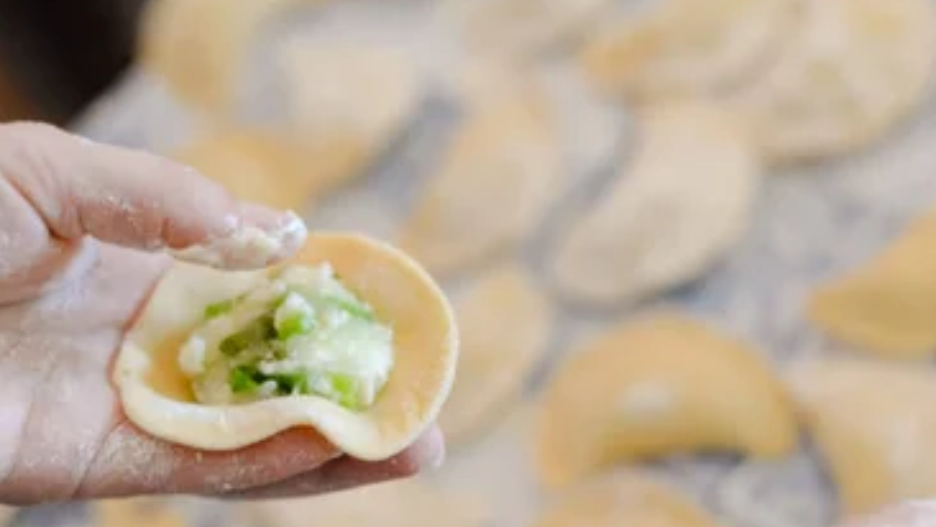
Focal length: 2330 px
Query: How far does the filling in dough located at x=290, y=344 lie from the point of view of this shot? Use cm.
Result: 50.1 cm.
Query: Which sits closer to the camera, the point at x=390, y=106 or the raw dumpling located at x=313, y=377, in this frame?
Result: The raw dumpling located at x=313, y=377.
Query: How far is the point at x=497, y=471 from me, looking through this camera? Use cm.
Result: 62.7 cm.
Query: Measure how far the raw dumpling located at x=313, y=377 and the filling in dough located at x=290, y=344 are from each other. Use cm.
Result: 0.9 cm.
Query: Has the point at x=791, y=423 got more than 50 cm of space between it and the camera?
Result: Yes.
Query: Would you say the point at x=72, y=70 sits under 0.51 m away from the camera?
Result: No.
